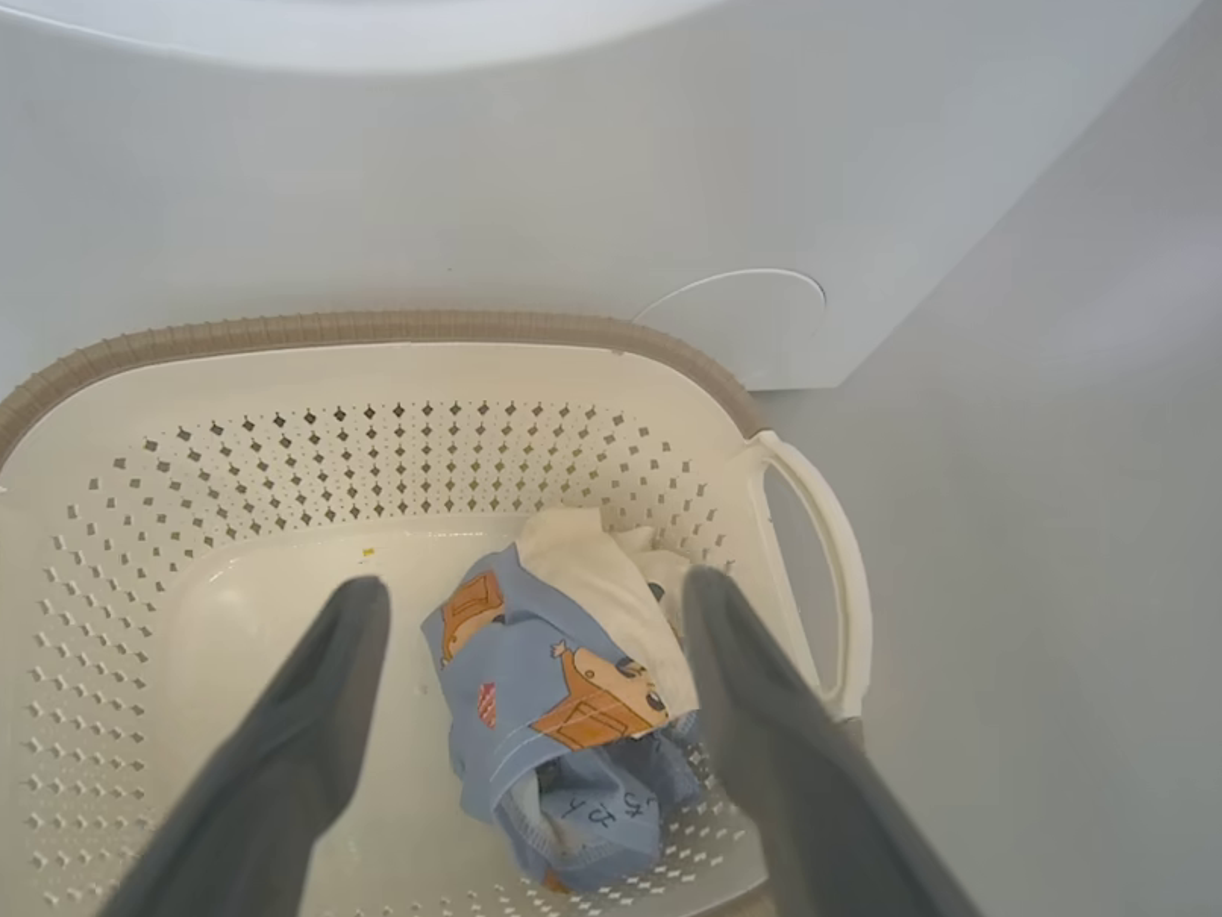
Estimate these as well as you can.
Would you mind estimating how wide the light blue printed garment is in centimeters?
9 centimetres
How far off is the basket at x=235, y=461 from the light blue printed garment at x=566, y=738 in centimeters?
19 centimetres
